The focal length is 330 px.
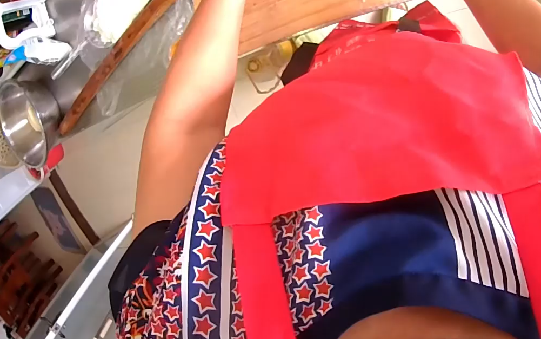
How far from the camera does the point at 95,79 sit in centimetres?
62.1

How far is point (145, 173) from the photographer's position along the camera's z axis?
0.972 ft

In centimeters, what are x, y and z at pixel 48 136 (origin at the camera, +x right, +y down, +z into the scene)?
(-55.7, -5.7, 69.2)

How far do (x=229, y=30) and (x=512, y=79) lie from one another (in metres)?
0.285

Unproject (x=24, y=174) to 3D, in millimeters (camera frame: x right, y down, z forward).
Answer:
(-1895, 124, 2035)

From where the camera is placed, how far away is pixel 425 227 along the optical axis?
5.85 inches

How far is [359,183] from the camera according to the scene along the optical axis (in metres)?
0.173

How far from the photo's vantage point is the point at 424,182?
157 millimetres

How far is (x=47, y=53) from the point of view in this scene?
589 mm

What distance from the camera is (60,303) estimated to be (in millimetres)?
1593

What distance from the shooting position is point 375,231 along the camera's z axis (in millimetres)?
159

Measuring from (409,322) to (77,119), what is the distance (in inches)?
31.63

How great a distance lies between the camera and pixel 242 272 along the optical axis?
0.176 meters

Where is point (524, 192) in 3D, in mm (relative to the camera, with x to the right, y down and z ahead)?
(124, 16, 130)
